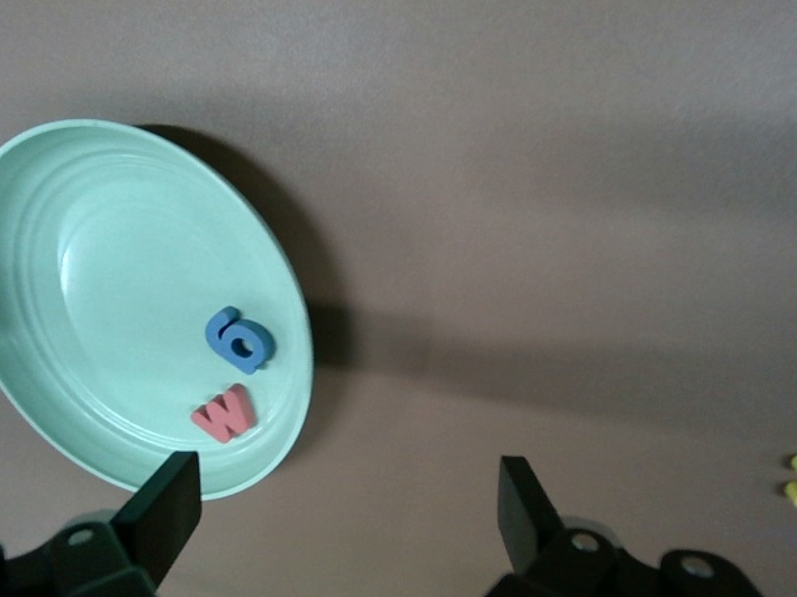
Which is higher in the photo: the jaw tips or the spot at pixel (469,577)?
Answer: The jaw tips
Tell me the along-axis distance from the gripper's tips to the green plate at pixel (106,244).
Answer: 4.1 inches
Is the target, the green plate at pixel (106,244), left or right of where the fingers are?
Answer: Left
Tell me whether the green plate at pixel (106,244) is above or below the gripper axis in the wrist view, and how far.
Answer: Up 3.0 inches
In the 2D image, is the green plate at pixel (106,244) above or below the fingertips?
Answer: Above
